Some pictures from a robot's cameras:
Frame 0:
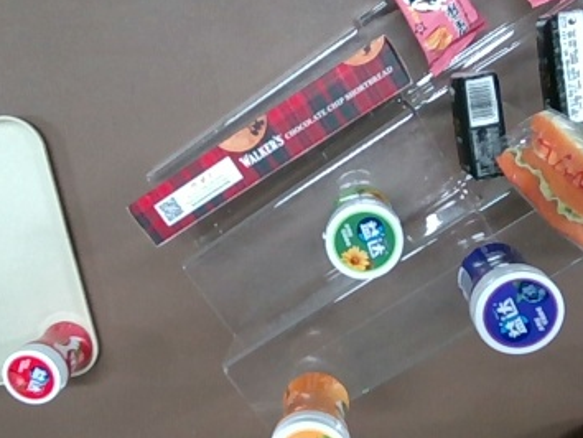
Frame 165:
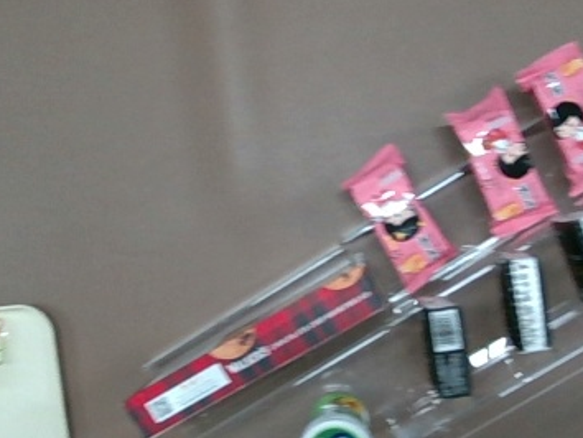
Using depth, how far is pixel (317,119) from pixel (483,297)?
9.4 inches.
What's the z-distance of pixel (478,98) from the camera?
24.3 inches.
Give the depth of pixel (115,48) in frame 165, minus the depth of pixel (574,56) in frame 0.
9.3 inches.
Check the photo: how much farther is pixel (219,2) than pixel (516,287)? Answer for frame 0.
8.4 inches.
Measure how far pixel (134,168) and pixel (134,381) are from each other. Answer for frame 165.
8.6 inches.
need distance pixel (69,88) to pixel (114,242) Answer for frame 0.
5.9 inches.
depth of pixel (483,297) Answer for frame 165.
23.9 inches.
